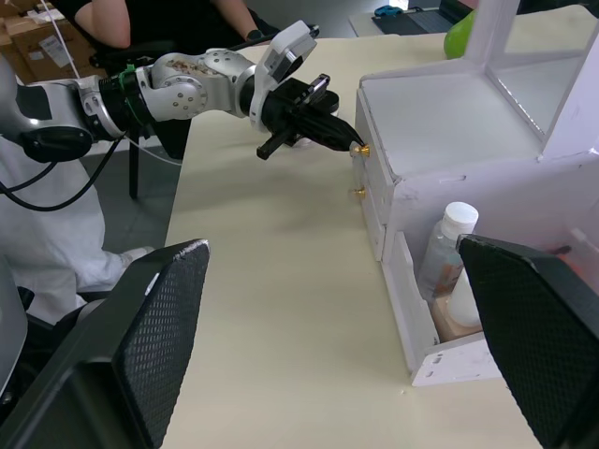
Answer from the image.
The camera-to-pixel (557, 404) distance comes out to 0.065 meters.
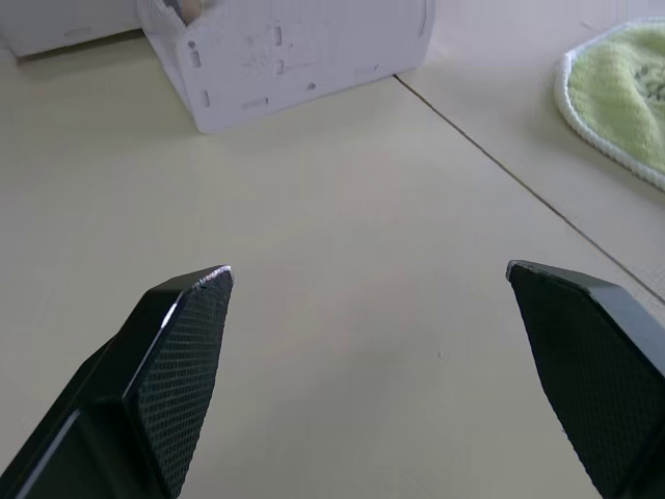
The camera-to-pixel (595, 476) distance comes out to 0.069 meters.
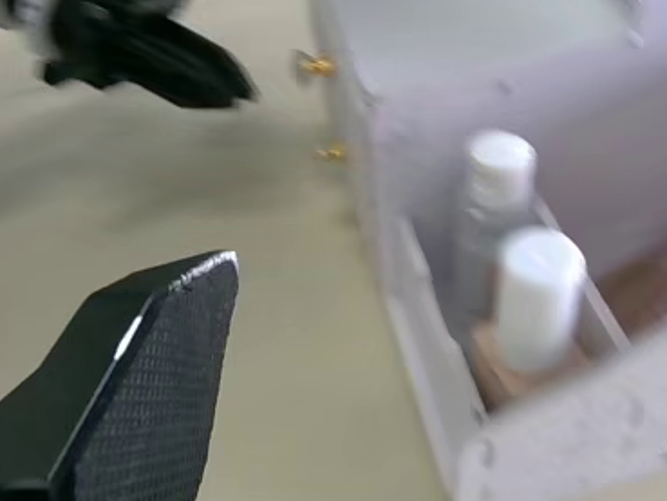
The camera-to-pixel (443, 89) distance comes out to 0.248 meters.
